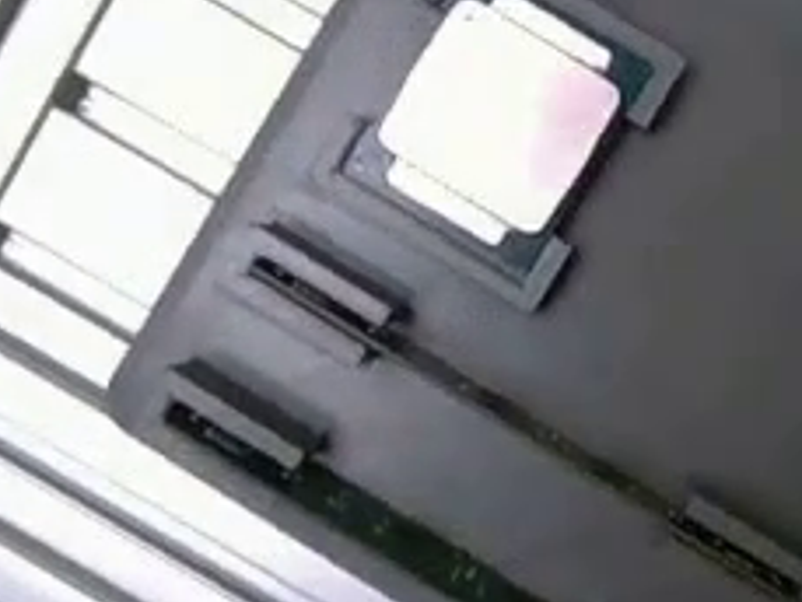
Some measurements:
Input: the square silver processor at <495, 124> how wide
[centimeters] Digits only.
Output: 4.2
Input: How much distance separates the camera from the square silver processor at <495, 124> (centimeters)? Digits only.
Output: 29.6
